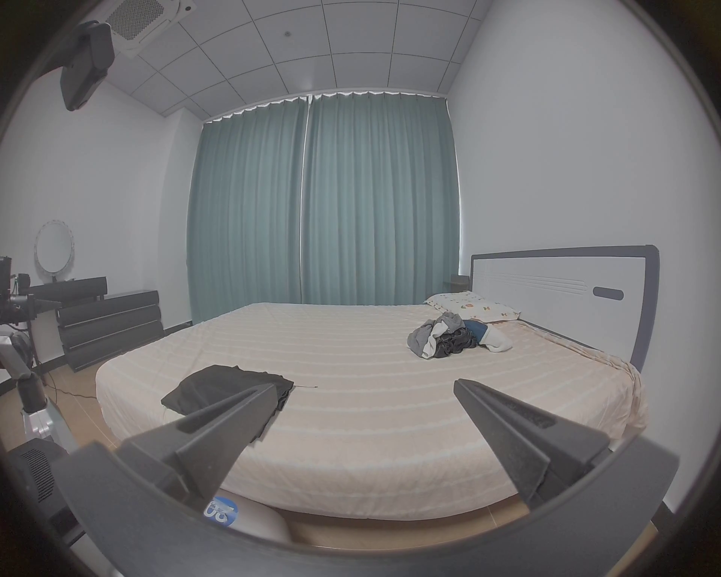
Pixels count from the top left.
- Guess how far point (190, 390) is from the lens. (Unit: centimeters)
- 38.3 centimeters
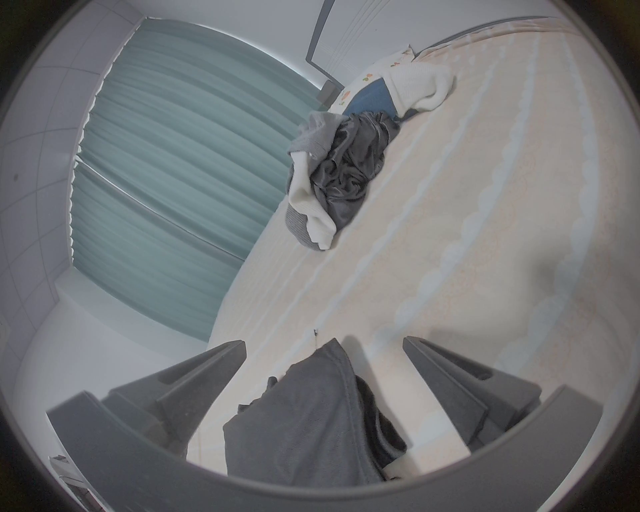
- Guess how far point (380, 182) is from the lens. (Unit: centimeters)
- 24.0 centimeters
